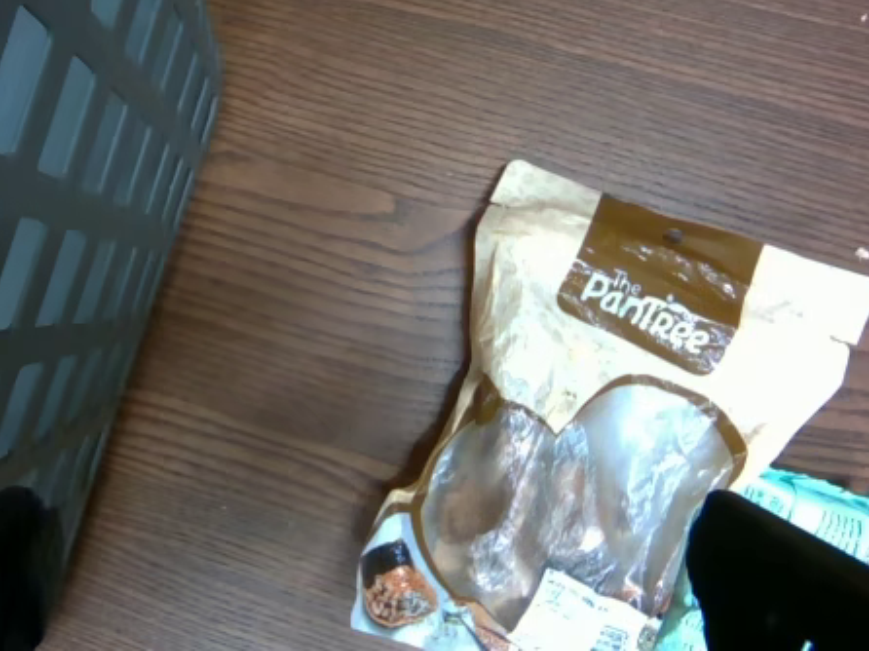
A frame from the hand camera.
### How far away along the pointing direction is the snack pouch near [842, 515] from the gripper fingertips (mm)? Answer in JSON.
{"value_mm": 126}

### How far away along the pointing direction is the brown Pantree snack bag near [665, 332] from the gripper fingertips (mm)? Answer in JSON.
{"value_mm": 159}

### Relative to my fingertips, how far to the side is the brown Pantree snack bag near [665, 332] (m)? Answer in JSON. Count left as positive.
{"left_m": -0.130}

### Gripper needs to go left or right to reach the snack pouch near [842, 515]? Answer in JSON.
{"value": "right"}

